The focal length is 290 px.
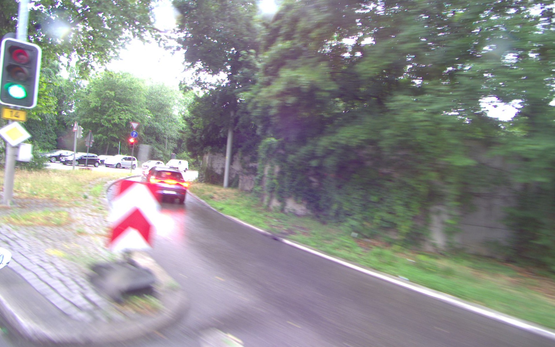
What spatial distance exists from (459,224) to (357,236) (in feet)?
8.80

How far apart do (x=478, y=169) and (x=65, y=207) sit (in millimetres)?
10064

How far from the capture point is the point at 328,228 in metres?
9.29

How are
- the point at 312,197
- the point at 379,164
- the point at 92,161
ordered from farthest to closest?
1. the point at 92,161
2. the point at 312,197
3. the point at 379,164

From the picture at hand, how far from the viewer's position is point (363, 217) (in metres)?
8.49

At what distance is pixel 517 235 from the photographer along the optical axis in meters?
7.48

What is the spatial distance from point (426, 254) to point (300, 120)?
5166 mm

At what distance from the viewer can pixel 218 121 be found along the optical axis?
20149 mm

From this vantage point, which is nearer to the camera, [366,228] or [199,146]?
[366,228]

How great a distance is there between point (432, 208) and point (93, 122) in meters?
58.3

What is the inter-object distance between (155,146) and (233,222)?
200 feet

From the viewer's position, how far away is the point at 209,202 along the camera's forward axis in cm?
1416

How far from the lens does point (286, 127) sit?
387 inches

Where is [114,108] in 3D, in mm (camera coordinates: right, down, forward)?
(-29567, -12544, 51403)

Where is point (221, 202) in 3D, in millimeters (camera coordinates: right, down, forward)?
(-2872, 1046, 14421)

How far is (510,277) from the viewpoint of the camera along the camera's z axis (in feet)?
20.1

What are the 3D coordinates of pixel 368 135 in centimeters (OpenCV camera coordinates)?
(221, -108, 705)

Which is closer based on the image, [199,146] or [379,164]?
[379,164]

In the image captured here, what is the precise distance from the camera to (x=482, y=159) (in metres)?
8.56

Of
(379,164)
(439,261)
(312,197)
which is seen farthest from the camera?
(312,197)

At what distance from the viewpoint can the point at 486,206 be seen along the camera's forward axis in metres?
8.56

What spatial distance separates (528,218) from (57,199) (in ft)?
40.3

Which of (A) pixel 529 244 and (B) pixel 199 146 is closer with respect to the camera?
(A) pixel 529 244
